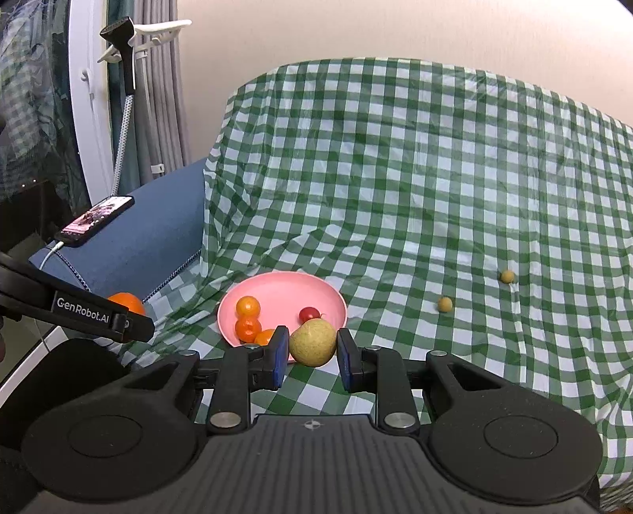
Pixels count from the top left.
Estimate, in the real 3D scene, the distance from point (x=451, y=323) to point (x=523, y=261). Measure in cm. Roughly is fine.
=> 27 centimetres
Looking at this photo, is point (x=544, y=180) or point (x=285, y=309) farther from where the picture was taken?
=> Point (x=544, y=180)
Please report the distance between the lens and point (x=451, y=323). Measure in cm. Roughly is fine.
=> 45 centimetres
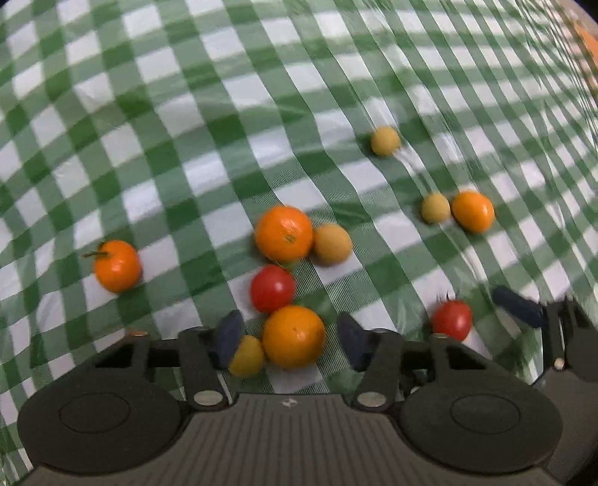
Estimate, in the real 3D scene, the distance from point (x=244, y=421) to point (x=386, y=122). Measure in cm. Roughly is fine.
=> 27 centimetres
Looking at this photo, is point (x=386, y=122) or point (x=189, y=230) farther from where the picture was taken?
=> Point (x=386, y=122)
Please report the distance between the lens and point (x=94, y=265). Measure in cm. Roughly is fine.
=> 17 centimetres
